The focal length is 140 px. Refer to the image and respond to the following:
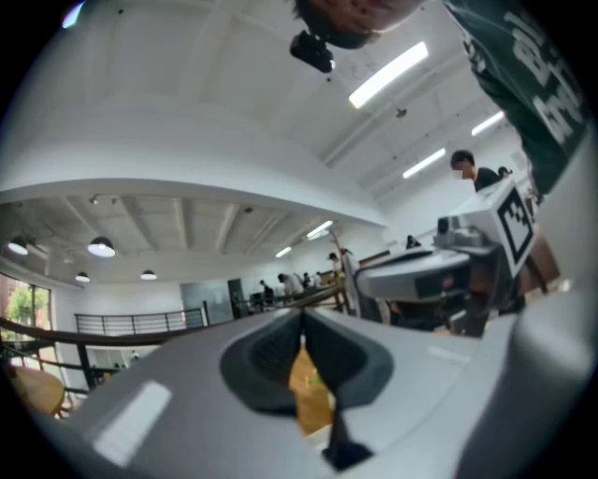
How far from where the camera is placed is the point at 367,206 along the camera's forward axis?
361.3cm

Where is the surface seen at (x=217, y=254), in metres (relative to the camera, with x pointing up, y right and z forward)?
(-0.627, -3.515, 5.485)

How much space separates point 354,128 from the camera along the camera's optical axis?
2289 millimetres

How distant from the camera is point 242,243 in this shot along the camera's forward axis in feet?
18.520

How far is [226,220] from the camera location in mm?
3913

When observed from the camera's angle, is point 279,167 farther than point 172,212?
No

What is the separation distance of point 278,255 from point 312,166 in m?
5.084

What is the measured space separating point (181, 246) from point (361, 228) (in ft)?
22.566

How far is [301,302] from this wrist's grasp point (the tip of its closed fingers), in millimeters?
1242

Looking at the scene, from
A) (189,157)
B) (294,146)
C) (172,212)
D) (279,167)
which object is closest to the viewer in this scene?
(189,157)

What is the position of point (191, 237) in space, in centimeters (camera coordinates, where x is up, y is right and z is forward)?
(7.4, -378.4, 419.7)

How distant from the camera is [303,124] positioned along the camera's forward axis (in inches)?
82.01

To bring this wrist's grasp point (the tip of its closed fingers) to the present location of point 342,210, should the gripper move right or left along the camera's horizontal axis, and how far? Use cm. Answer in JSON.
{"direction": "right", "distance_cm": 76.1}

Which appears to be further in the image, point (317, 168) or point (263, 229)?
point (263, 229)

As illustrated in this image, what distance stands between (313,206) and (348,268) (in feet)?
3.204

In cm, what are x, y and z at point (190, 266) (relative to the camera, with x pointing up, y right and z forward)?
(-104.6, -426.3, 462.5)

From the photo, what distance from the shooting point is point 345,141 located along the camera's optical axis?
7.932ft

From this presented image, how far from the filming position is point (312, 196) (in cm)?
201.1

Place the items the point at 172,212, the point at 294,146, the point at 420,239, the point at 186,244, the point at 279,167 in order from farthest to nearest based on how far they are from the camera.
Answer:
the point at 186,244 → the point at 420,239 → the point at 172,212 → the point at 294,146 → the point at 279,167

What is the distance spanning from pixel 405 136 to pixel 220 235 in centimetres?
626.3

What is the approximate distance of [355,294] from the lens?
52.85 inches

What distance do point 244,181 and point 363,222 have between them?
2816 millimetres

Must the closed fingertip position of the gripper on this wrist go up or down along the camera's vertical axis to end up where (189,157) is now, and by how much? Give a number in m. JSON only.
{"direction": "up", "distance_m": 0.832}

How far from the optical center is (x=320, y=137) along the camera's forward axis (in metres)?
2.392

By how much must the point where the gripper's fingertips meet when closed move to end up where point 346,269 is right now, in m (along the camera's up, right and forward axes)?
(-0.278, 0.492, 1.352)

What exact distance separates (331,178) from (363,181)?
180.7cm

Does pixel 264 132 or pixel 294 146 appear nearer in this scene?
pixel 264 132
